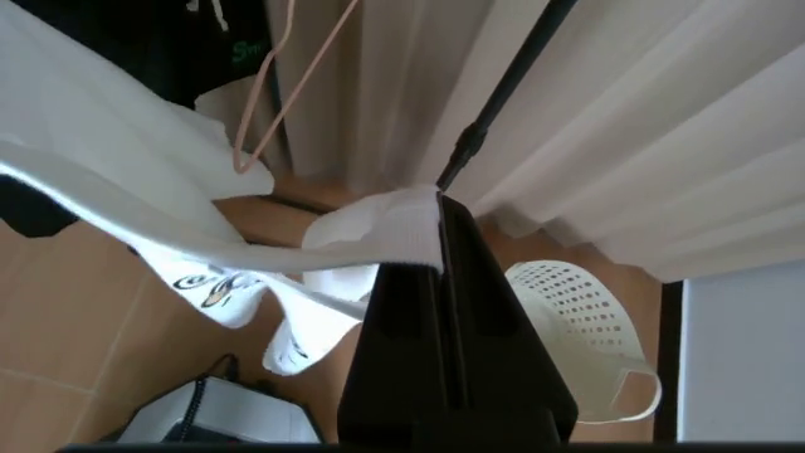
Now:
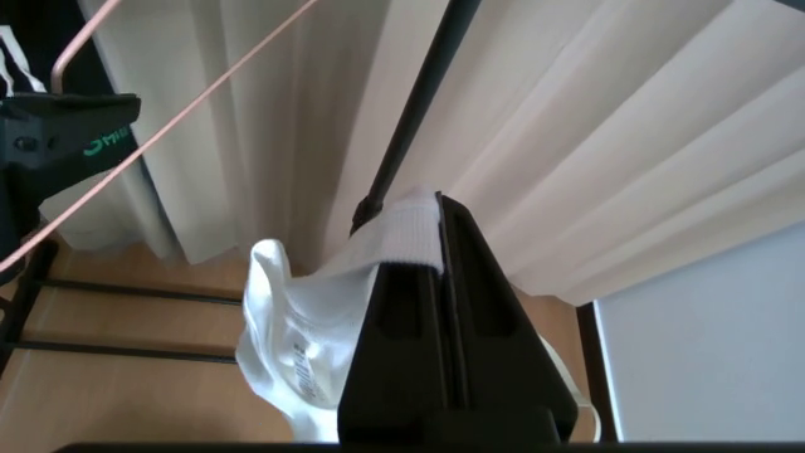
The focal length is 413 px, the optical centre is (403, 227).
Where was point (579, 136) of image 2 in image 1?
[705, 95]
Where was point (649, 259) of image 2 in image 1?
[761, 245]
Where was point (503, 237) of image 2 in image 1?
[597, 195]
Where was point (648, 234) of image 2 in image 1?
[766, 216]
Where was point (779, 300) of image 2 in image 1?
out of view
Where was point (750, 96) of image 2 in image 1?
out of view
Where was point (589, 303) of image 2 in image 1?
[678, 282]
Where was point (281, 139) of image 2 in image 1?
[394, 67]
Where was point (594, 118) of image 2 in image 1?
[728, 76]
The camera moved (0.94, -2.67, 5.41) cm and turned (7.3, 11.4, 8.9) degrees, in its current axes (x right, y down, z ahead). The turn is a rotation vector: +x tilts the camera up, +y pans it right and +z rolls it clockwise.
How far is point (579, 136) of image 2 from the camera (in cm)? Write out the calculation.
Same point in image 1: (705, 95)
Lens distortion: small
Without the rotation = (705, 95) rotated by (-7.3, -11.4, -8.9) degrees = (570, 129)
Shift in x = 570 − 579 = -9 px, too small to triangulate
Depth ≈ 70.1 cm
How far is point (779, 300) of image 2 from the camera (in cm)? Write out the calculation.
Same point in image 1: out of view, so can't triangulate
Depth ≈ 93.9 cm
